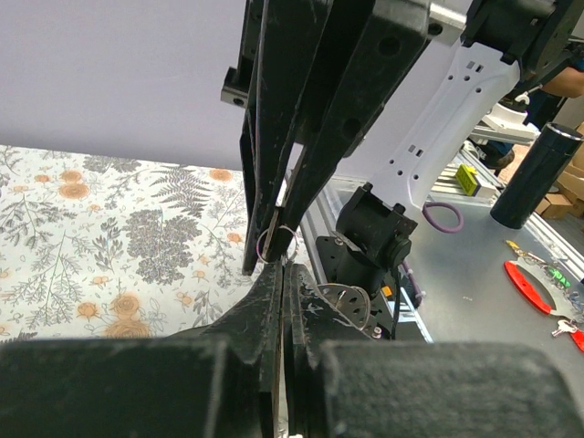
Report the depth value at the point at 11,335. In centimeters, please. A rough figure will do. About 38 centimeters.
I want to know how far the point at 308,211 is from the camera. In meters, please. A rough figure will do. About 0.69 meters.
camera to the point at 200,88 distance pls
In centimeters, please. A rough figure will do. About 67 centimeters.
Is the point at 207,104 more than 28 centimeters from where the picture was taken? Yes.
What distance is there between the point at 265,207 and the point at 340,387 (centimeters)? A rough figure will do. About 14 centimeters.
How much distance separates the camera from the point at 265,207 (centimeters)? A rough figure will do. About 17 centimeters.
